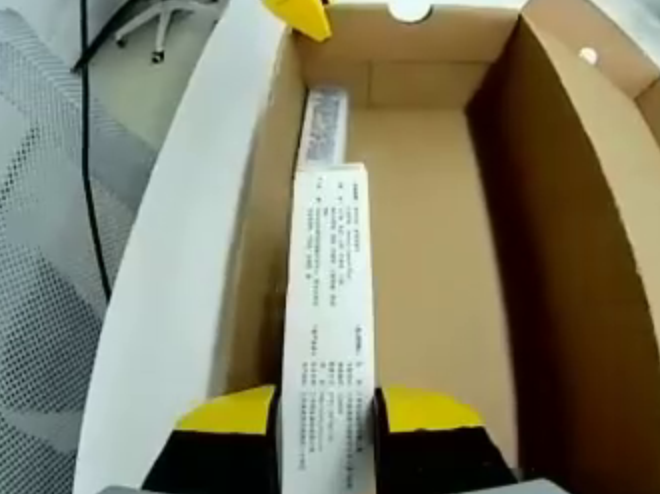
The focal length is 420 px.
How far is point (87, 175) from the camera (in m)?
0.251
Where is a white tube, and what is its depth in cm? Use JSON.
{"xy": [327, 127], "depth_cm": 26.2}
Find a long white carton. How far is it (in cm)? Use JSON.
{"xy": [327, 333], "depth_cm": 12.1}
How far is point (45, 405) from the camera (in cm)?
20.2
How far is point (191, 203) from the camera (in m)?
0.273
